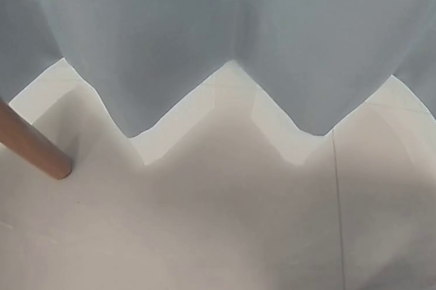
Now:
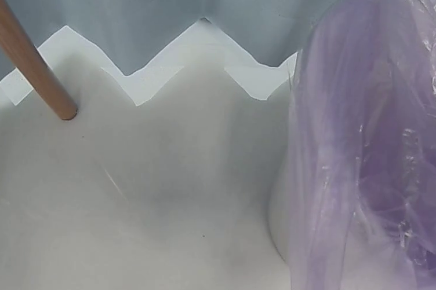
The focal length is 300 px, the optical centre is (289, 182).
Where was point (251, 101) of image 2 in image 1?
[285, 163]
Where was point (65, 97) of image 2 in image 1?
[57, 154]
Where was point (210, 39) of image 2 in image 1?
[238, 83]
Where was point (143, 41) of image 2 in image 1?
[152, 93]
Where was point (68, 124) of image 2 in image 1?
[63, 181]
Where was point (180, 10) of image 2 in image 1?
[202, 52]
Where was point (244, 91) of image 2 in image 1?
[276, 151]
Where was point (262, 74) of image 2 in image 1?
[301, 134]
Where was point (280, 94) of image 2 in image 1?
[319, 157]
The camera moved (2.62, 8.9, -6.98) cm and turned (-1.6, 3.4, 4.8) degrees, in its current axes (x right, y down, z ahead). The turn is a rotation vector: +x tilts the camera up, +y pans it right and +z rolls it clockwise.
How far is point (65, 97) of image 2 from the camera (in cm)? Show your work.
Match in image 1: (57, 154)
Lens distortion: too large to triangulate
Depth ~ 29.8 cm
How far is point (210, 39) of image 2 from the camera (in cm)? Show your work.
Match in image 1: (238, 83)
Lens distortion: too large to triangulate
Depth ~ 41.1 cm
